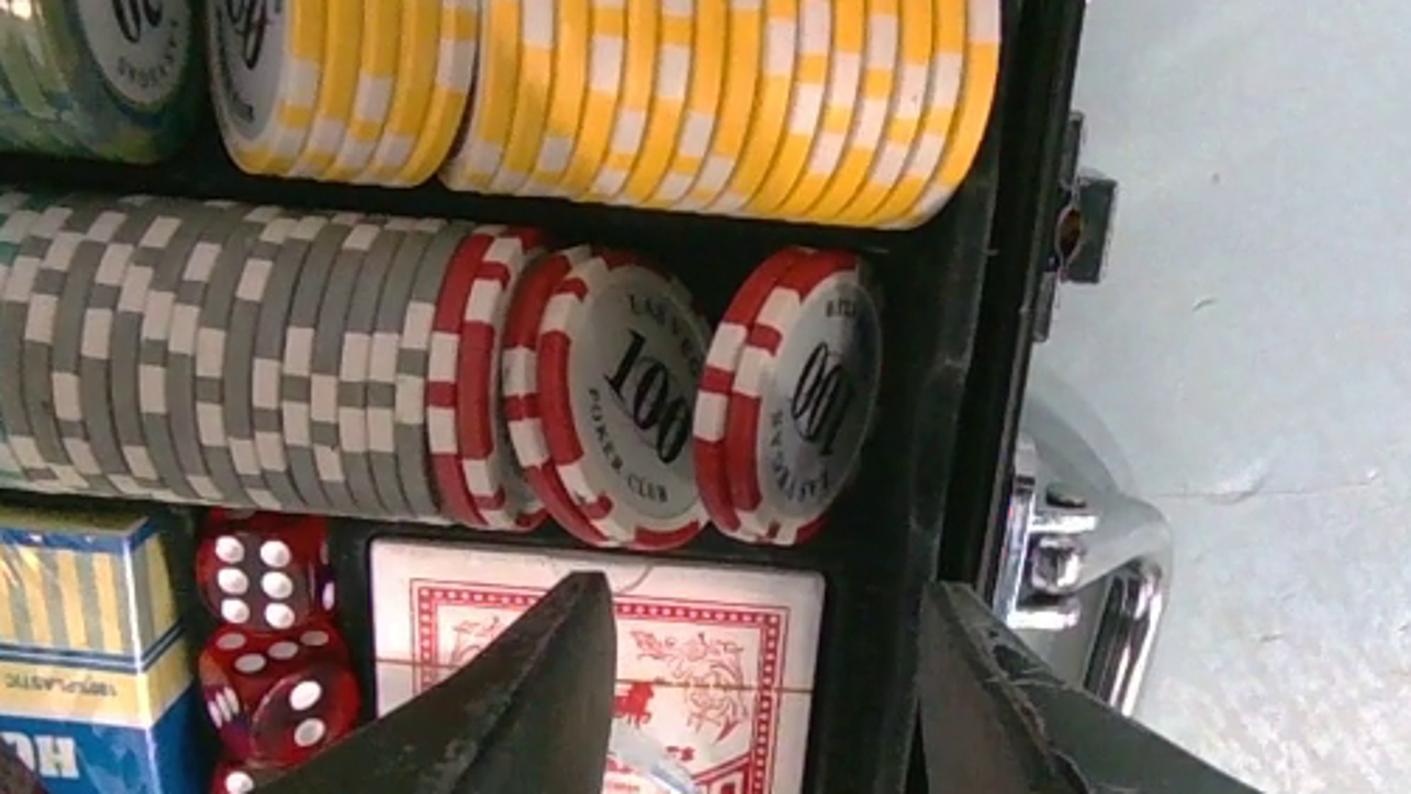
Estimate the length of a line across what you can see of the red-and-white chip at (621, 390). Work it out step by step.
Physical size ≈ 3.8 cm
Opposite edges: (619, 545), (624, 253)
Size in the image = √((624 - 619)² + (545 - 253)²) = 292 px
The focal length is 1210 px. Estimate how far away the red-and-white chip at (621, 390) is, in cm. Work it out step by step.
Depth = focal length × physical size / size in the image = 1210 × 3.8 / 292 = 15.7 cm
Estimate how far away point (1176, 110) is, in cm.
17.4
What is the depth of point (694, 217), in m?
0.158
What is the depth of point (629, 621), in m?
0.175
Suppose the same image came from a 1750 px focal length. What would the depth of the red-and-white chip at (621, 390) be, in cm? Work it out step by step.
Depth = focal length × physical size / size in the image = 1750 × 3.8 / 292 = 22.8 cm
